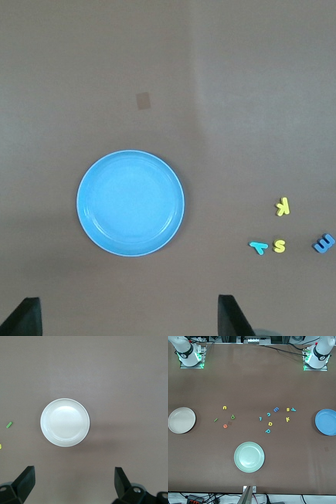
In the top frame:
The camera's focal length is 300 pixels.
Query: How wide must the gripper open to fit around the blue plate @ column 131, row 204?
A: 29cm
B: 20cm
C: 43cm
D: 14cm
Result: B
